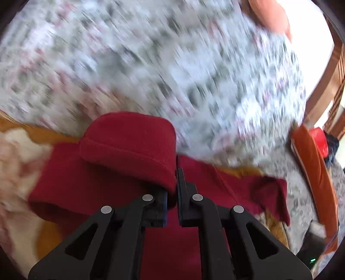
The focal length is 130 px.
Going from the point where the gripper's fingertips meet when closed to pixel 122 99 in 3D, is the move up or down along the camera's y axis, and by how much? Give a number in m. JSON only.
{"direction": "up", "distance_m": 0.115}

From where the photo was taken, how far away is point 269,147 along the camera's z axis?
0.396 m

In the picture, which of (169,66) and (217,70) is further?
(217,70)

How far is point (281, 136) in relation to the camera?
0.403 metres

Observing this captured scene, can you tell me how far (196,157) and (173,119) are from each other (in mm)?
123

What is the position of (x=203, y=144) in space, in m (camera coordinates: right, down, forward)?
(0.079, 0.009, 0.320)

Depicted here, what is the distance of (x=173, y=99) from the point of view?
263 millimetres

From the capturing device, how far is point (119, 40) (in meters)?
0.194

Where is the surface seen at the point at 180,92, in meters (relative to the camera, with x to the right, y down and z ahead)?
(0.020, -0.102, 0.264)

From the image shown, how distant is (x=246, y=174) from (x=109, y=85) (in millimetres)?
471

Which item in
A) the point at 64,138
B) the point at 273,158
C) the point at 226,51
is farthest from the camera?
the point at 273,158

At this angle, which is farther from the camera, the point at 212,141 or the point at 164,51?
the point at 212,141

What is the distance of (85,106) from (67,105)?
0.138 ft

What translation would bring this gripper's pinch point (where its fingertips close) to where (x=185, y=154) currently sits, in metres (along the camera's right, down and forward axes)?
(0.037, -0.001, 0.194)

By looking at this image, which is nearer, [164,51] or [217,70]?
[164,51]

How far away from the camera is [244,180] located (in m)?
0.348

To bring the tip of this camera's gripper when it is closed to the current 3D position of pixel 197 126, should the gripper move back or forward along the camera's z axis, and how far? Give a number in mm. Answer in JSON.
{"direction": "forward", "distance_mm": 167}

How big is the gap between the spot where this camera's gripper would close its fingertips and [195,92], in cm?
20.8

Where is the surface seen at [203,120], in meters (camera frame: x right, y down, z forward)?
(0.075, -0.049, 0.298)

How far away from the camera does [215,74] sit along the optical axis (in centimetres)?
27.4

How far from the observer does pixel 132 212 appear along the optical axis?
0.205ft

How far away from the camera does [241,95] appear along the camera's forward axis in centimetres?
31.1

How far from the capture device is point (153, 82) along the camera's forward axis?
241 mm

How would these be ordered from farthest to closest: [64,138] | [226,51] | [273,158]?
[273,158] > [226,51] > [64,138]

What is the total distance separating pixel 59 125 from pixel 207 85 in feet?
1.133

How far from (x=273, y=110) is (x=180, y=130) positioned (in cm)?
35.8

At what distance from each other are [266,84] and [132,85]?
39.1cm
